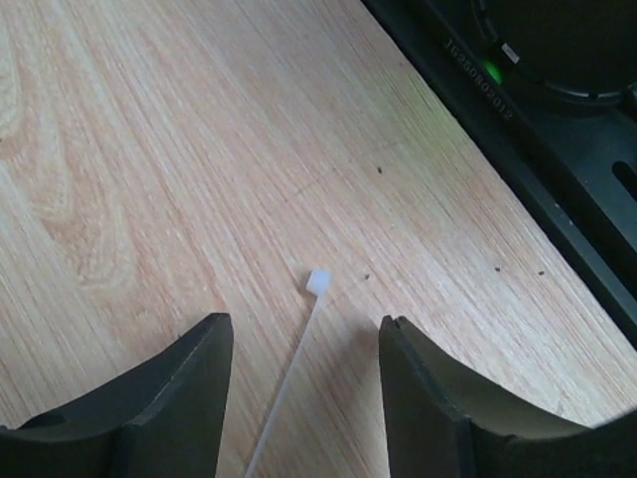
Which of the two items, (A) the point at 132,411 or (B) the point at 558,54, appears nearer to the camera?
(A) the point at 132,411

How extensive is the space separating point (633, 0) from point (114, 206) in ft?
0.48

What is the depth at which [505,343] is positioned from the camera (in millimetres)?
159

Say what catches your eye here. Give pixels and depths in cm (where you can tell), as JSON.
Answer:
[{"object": "green light", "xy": [492, 70], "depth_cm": 16.9}, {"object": "white zip tie", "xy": [315, 281]}]

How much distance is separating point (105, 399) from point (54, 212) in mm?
89

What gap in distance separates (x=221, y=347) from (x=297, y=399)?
1.29 inches

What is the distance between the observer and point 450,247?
6.49 inches

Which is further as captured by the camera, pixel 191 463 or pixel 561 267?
pixel 561 267

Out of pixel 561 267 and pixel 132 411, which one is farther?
pixel 561 267

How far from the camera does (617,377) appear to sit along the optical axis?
0.527ft

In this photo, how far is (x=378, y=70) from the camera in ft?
0.58

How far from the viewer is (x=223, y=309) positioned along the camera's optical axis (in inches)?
5.98

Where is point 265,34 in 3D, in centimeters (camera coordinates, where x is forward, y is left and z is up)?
(17.6, 1.8, 6.7)

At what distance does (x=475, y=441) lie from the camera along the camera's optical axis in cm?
6.3

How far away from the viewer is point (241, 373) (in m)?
0.15

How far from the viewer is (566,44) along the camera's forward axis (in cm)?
15.0

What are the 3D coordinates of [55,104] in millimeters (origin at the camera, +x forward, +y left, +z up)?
(161, 81, 42)

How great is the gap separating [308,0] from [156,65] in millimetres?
55
